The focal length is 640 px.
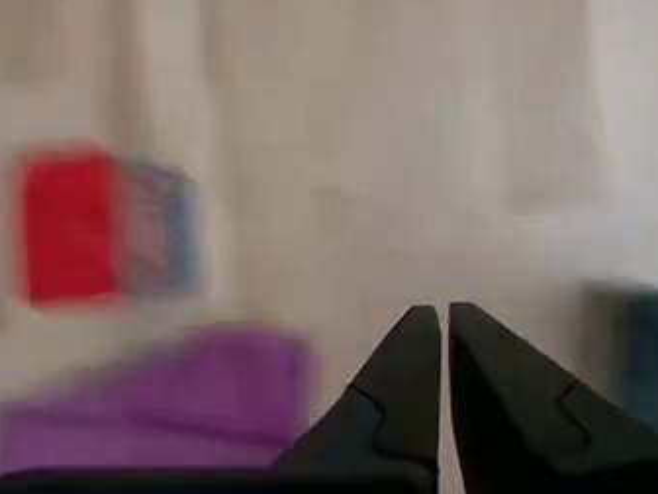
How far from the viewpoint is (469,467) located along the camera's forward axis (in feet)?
0.268

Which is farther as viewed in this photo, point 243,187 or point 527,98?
point 243,187

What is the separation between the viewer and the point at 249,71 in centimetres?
33.1

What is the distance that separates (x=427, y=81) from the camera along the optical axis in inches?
12.18

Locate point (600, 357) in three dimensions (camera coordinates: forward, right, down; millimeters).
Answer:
(287, 126, 51)

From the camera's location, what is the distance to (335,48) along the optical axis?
1.052 feet

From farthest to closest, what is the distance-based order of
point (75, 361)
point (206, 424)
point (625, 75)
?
point (75, 361)
point (206, 424)
point (625, 75)

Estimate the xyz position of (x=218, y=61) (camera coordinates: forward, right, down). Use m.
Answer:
(0.335, -0.057, -0.097)

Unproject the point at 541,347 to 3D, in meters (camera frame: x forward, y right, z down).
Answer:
(0.294, 0.100, 0.047)

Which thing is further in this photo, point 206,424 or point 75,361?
point 75,361

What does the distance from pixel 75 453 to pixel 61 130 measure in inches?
6.70

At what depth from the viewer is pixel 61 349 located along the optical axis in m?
0.351

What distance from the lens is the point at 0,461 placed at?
34.6cm

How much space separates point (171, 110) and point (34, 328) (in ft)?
0.455

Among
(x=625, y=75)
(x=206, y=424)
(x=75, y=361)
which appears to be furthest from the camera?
(x=75, y=361)

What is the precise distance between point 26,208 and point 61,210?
16 millimetres

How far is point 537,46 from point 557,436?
27.4 cm

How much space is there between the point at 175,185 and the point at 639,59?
238 millimetres

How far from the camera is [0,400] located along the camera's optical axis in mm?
358

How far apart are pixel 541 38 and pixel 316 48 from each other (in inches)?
4.41

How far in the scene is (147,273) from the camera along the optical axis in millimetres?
298

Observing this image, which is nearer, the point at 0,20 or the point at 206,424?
the point at 206,424

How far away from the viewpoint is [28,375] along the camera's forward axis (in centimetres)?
35.4
